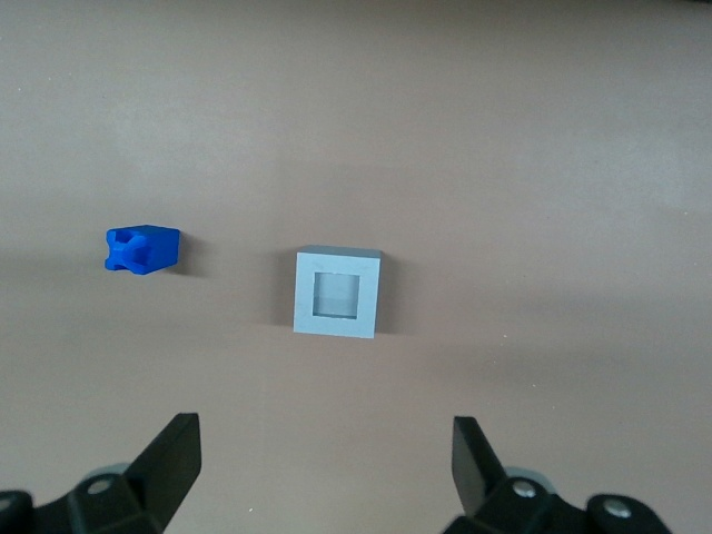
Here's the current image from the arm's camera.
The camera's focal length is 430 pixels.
The range from the camera to point 693,453 is fifty-seven centimetres.
From where the picture was taken, point 516,47 is about fifty centimetres away.
Seen from the camera, point 20,442 lies at a depth of fifty-nine centimetres.
Point 320,256 appears at a camera distance of forty-six centimetres.
